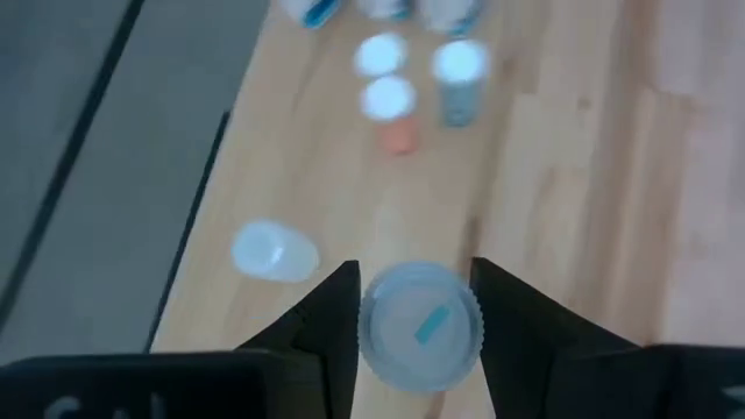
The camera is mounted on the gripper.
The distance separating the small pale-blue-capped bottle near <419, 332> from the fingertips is 0.02 m.
